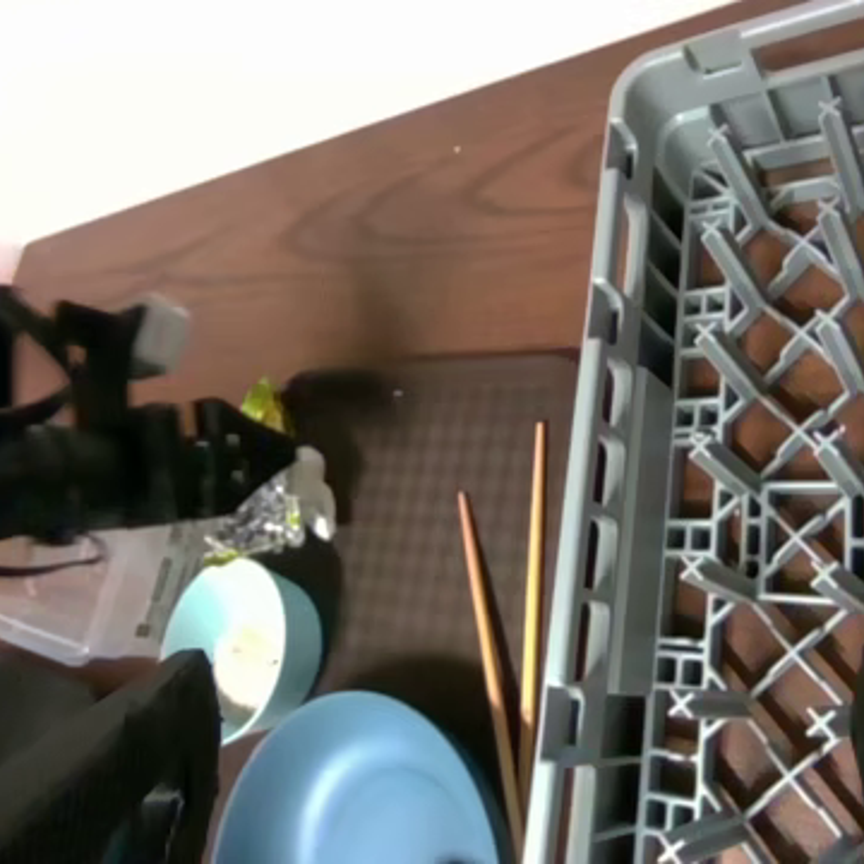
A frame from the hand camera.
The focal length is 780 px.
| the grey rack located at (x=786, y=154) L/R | right |
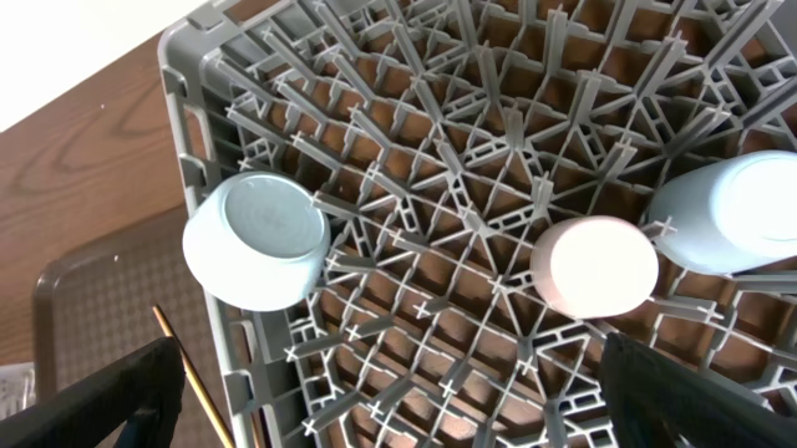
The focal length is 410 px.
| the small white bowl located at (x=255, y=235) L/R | left |
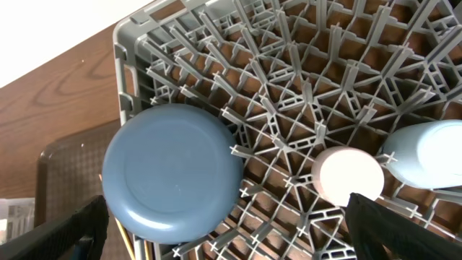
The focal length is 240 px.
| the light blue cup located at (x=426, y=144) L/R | right |
